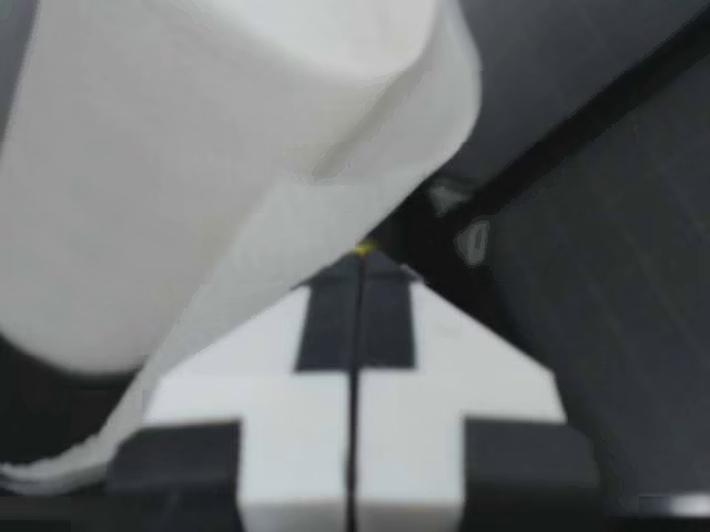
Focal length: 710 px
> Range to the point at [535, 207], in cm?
58.7cm.
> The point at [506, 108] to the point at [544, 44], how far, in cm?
6.4cm.
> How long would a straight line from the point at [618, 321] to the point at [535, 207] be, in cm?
11.4cm.
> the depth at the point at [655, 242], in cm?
50.7cm.
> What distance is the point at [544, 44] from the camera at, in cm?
50.7cm.
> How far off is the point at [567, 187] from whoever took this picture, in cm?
55.9cm.
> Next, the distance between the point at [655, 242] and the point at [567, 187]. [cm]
8.3cm.
